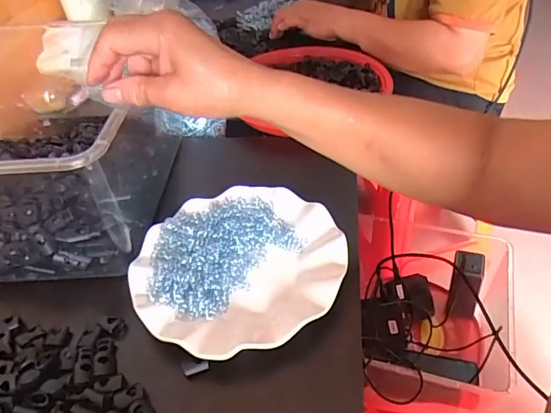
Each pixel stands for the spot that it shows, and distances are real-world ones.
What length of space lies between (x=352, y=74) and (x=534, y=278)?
37.8cm

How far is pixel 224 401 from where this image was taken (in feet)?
1.127

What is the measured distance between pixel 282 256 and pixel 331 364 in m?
0.105

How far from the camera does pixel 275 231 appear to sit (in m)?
0.433

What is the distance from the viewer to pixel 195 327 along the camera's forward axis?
0.359 m

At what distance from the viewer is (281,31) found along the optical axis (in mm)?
784

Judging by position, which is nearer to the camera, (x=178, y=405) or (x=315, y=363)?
(x=178, y=405)

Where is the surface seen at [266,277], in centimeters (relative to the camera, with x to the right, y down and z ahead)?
(-0.7, 6.4, 40.8)

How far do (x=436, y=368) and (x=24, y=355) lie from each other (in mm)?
601

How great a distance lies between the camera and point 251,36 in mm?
854

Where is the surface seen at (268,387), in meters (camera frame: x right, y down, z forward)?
(-0.005, 0.143, 0.359)

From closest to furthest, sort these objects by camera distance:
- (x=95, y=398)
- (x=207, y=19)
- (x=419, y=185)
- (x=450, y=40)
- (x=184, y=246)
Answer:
(x=95, y=398) → (x=419, y=185) → (x=184, y=246) → (x=207, y=19) → (x=450, y=40)

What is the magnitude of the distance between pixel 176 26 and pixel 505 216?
0.288 meters

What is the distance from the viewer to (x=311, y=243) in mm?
419

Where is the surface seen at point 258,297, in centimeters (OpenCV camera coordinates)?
(-1.4, 7.8, 39.0)

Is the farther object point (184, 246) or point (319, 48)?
point (319, 48)

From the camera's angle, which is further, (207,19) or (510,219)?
(207,19)

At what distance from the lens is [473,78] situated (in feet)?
2.822

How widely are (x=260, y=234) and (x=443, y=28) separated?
512mm

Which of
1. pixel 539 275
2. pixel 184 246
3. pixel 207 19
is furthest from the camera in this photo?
pixel 207 19

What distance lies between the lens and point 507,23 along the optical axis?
32.23 inches

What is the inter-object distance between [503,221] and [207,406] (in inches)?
10.79

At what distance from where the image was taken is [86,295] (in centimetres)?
46.3
